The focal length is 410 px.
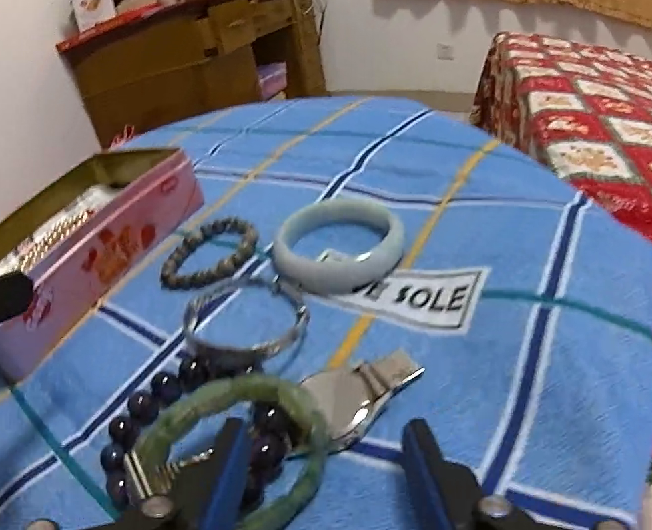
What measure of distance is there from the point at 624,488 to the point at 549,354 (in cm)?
5.6

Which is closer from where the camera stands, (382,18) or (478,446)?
(478,446)

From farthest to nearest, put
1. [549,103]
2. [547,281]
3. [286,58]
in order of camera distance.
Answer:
1. [286,58]
2. [549,103]
3. [547,281]

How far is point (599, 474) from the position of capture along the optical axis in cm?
9.2

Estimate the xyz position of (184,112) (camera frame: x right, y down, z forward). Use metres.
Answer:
(-0.459, -0.518, 1.238)

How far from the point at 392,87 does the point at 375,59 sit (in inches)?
7.41

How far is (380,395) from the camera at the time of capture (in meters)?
0.14

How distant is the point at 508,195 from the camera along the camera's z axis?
220 mm

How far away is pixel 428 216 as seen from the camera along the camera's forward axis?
233 millimetres

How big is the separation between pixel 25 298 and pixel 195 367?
8.2 cm

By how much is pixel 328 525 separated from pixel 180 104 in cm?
136.0

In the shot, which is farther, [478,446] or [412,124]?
[412,124]

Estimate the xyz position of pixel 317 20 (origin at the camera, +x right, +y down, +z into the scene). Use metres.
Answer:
(-0.038, -1.345, 1.950)

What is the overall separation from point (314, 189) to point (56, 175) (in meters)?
1.37

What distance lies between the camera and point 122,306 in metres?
0.22

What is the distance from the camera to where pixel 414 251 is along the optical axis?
216 mm

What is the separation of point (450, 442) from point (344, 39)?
2302 mm

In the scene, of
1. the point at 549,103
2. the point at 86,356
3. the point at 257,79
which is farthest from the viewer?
the point at 257,79

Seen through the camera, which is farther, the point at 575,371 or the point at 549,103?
the point at 549,103

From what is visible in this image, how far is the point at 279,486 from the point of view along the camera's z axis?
121mm

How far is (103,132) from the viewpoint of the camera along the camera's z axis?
136.3cm

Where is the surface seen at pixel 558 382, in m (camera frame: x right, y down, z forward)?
(0.081, 0.037, 0.120)

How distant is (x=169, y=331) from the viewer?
0.654 feet
